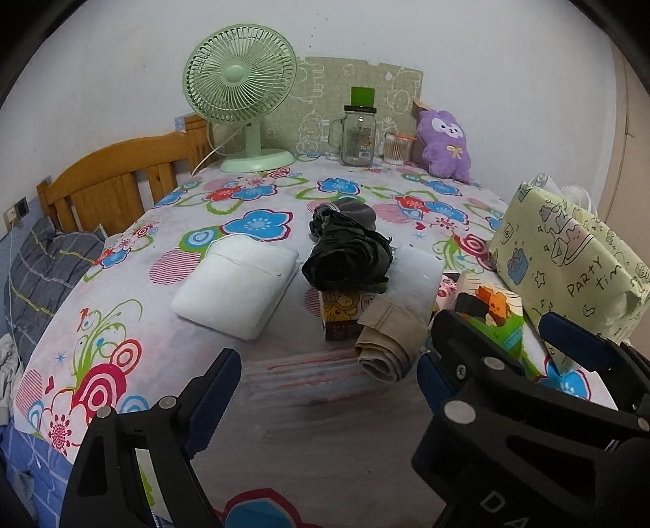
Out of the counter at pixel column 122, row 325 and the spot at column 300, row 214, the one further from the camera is the spot at column 300, row 214.
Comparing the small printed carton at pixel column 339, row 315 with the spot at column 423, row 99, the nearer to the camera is the small printed carton at pixel column 339, row 315.
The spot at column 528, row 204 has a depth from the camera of 16 centimetres.
